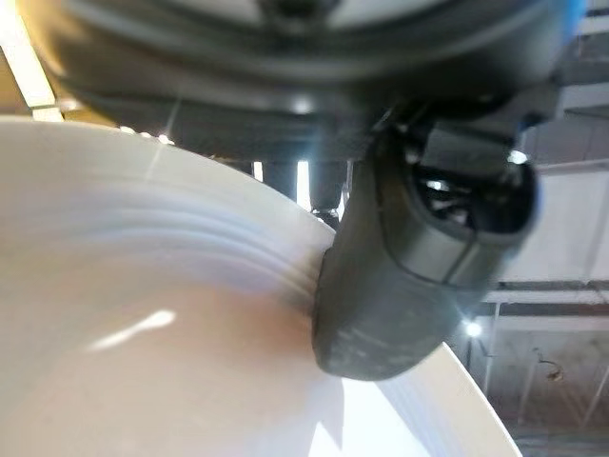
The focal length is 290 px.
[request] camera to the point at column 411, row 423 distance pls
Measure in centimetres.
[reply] approximately 11.1 centimetres
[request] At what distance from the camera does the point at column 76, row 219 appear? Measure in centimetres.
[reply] approximately 11.0 centimetres
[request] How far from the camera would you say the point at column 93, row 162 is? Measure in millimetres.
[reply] approximately 99 millimetres
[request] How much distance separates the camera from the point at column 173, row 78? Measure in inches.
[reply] approximately 2.5 inches
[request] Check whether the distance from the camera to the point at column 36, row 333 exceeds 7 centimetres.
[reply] yes
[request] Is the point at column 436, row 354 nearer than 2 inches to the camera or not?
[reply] no
